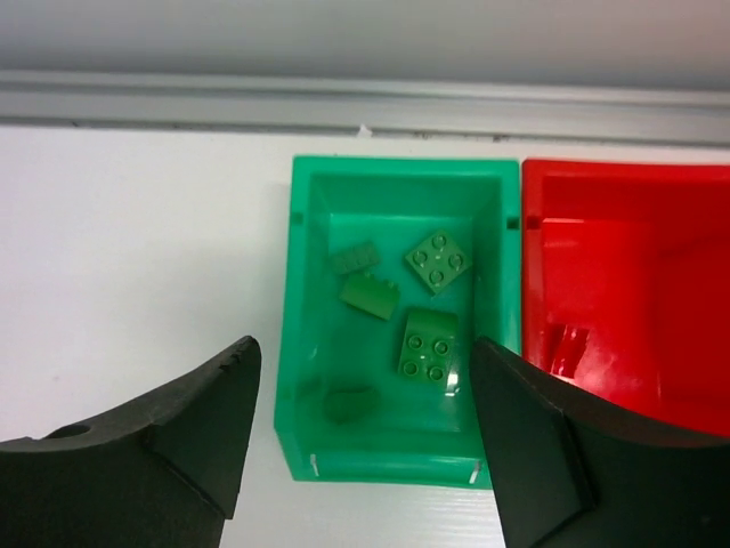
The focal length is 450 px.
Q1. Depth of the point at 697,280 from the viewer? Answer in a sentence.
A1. Measured from the camera, the point at 697,280 is 25.5 centimeters away.

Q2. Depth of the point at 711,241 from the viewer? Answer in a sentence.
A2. Measured from the camera, the point at 711,241 is 24.5 centimeters away.

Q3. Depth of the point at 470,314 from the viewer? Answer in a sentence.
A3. Measured from the camera, the point at 470,314 is 29.3 centimeters away.

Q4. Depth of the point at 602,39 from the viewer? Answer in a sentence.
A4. Measured from the camera, the point at 602,39 is 30.3 centimeters away.

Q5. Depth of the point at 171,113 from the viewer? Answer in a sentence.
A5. Measured from the camera, the point at 171,113 is 34.2 centimeters away.

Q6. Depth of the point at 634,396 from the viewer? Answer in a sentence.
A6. Measured from the camera, the point at 634,396 is 28.3 centimeters away.

